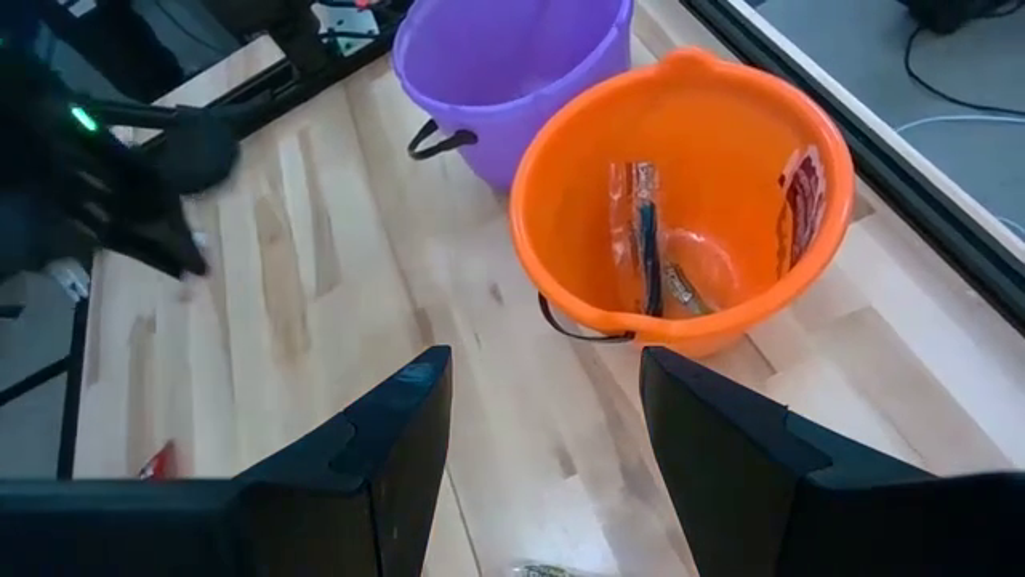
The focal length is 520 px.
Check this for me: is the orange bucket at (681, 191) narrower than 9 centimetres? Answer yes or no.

no

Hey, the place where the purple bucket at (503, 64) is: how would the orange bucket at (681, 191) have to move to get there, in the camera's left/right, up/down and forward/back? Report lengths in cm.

left by 12.3 / up by 13.7 / forward by 11.7

